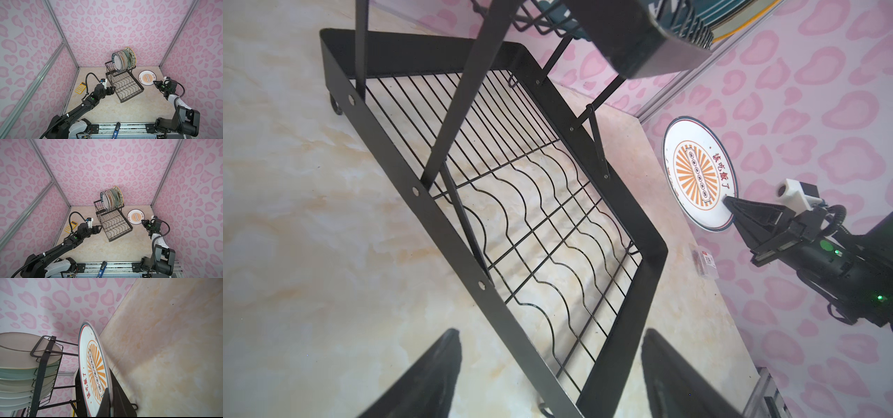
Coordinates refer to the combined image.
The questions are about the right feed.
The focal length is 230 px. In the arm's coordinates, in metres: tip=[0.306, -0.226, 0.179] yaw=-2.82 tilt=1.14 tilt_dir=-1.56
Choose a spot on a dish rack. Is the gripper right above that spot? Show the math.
Dish rack: at (382, 145)
Going straight down, the gripper lands at: (439, 361)
Error right in the picture ≈ -0.098 m
Error up in the picture ≈ 0.148 m
Picture right, in the arm's axes = (cos(yaw), sin(yaw)) = (cos(-2.82), sin(-2.82)) = (-0.949, -0.316)
Picture up, in the arm's axes = (-sin(yaw), cos(yaw)) = (0.316, -0.949)
Move = error right × picture right + error up × picture up = -0.098 × (-0.949, -0.316) + 0.148 × (0.316, -0.949) = (0.140, -0.109) m
Goal = tip + move = (0.306, -0.226) + (0.140, -0.109) = (0.446, -0.335) m
Length of the move = √(0.140² + (-0.109)²) = 0.177 m
Lined up (within 0.02 m)? 0.177 ≥ 0.02, so no
